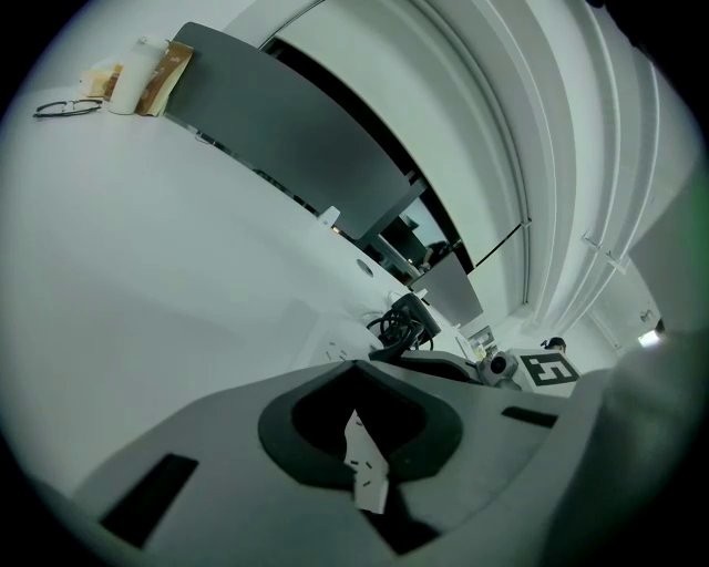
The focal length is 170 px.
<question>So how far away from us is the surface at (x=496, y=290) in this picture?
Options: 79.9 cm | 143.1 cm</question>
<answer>143.1 cm</answer>
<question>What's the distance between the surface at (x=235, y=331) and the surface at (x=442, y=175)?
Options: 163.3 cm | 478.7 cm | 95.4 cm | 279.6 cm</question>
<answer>95.4 cm</answer>
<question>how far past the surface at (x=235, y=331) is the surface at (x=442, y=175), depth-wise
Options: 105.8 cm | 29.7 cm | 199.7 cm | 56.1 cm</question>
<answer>56.1 cm</answer>
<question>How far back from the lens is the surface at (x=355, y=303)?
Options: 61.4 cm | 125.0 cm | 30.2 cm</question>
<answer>30.2 cm</answer>
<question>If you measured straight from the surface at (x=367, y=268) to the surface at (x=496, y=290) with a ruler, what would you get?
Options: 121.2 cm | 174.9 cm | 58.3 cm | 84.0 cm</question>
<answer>174.9 cm</answer>
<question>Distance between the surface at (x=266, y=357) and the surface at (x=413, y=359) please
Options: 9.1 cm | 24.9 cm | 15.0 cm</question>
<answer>15.0 cm</answer>
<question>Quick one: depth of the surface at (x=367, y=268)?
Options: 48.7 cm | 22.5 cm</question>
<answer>48.7 cm</answer>
